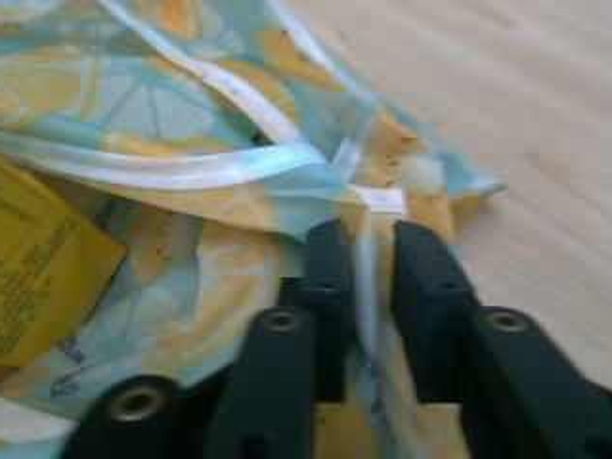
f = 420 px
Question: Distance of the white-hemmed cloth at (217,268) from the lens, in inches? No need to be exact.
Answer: 4in

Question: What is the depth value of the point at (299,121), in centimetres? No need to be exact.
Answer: 13cm

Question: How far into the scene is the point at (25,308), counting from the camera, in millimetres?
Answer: 106mm

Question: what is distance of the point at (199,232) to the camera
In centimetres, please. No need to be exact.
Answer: 13cm

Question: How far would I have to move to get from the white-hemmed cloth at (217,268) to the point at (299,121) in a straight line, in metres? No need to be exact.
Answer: 0.05m

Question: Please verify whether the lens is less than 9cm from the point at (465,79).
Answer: No

